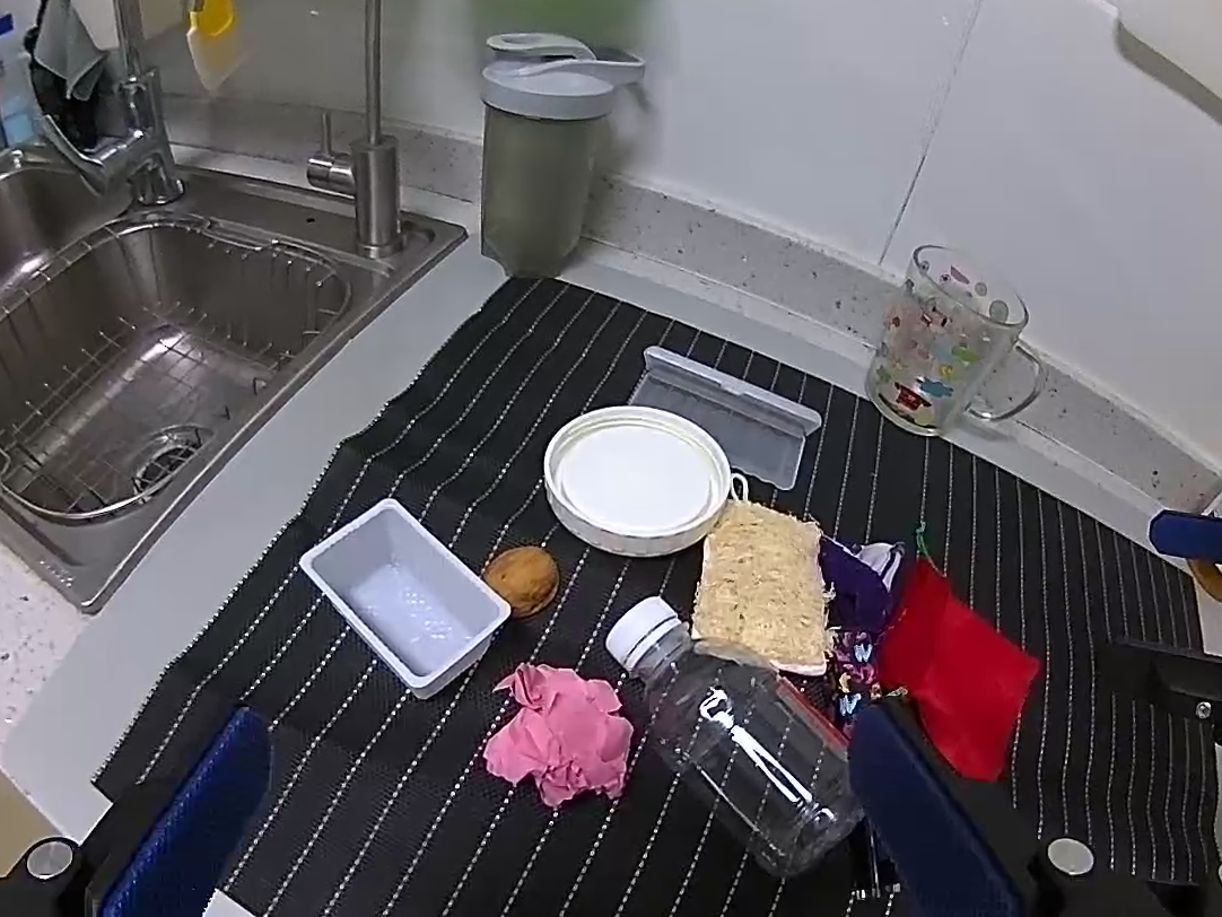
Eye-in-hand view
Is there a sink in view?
Yes, a metal one.
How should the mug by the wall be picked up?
Hold it gently by its handle or sides, as it looks like glass and could break.
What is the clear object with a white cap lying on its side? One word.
Bottle
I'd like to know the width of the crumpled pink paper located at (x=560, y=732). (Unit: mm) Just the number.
50
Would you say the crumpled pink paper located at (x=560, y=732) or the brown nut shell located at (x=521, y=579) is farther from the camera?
brown nut shell
